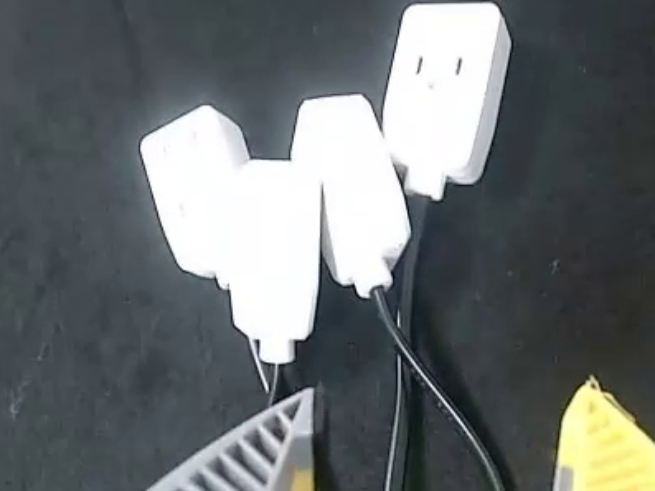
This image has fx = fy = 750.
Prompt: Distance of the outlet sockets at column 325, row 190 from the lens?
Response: approximately 213mm

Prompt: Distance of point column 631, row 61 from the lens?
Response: approximately 216mm

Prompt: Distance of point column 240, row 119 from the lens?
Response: approximately 269mm

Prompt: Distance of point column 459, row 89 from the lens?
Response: approximately 214mm

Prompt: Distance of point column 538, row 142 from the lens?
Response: approximately 220mm

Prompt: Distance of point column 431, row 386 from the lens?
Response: approximately 204mm

